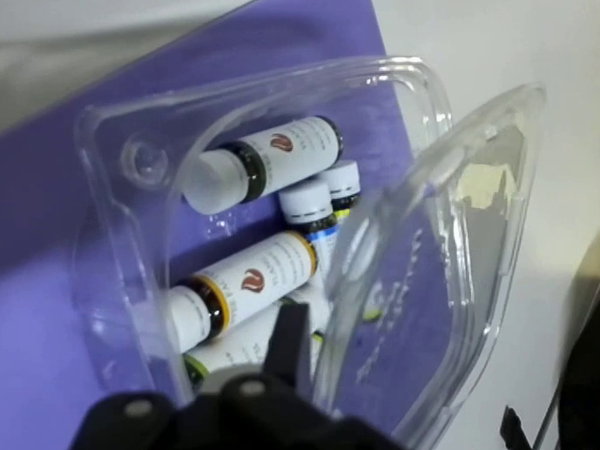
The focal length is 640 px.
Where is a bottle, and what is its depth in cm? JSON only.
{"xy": [256, 164], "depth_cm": 23.6}
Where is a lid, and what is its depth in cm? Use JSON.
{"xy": [303, 199], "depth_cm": 27.0}
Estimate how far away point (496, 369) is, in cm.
54.5
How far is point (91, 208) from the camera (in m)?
0.21
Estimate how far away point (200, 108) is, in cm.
24.3
